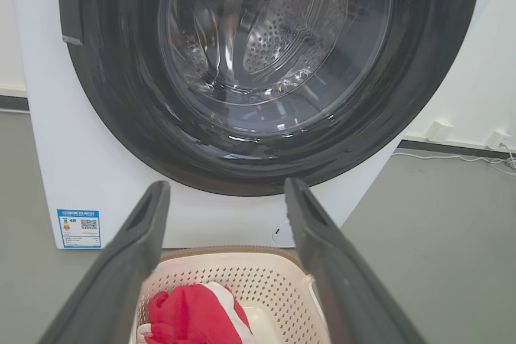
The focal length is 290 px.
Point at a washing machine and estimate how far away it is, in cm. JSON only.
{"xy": [236, 61], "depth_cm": 40.3}
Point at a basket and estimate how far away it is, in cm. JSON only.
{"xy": [262, 274], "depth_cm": 50.9}
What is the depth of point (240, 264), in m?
0.49
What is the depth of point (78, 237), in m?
0.51
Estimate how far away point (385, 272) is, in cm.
65.5
